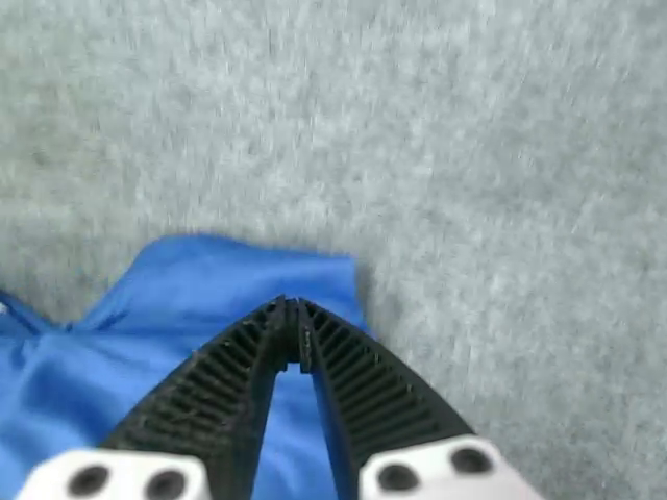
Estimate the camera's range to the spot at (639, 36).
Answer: 20.1 centimetres
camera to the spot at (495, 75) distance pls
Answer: 20.5 centimetres
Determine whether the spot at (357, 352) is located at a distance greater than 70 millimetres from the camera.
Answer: yes
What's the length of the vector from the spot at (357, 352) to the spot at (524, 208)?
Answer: 13.9 centimetres
